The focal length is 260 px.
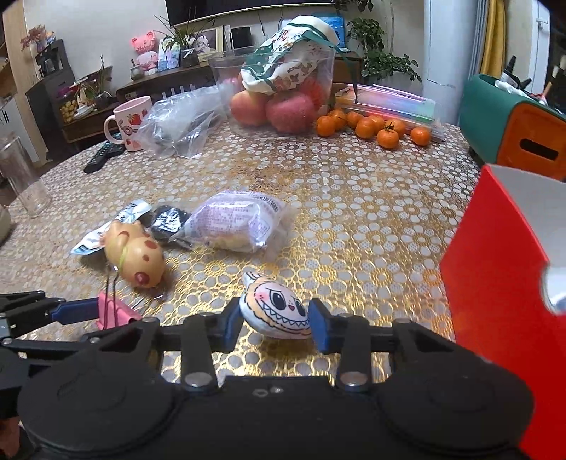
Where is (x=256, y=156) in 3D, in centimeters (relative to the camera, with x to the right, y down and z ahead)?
(-3.1, -12.5, 37.4)

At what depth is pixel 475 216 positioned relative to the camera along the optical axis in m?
0.148

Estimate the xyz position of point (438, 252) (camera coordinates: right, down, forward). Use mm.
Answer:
(156, 11, 223)

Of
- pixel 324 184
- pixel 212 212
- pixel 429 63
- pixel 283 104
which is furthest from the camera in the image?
pixel 429 63

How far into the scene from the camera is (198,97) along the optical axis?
419mm

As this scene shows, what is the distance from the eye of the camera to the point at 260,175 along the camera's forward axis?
1.106 feet

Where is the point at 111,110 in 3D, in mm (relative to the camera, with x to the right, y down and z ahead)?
(-1270, -1003, 1539)

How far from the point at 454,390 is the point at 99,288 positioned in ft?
0.966

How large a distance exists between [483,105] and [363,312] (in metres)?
0.354

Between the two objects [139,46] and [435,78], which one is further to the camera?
[139,46]

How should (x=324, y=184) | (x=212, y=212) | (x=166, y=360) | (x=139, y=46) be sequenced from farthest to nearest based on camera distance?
(x=139, y=46)
(x=324, y=184)
(x=212, y=212)
(x=166, y=360)

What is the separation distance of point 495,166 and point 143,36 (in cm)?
227.5

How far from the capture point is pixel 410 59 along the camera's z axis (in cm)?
117.2

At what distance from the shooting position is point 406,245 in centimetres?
23.4

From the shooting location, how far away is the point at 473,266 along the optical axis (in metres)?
0.150

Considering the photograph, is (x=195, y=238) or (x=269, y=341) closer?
(x=269, y=341)

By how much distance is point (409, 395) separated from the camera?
0.151 feet

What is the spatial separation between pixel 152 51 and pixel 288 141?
1938 millimetres

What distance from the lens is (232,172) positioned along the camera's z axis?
0.349m

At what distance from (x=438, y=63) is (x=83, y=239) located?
1684mm

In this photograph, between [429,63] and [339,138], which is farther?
[429,63]

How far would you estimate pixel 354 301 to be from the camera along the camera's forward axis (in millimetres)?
200

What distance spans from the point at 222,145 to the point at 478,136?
415 millimetres
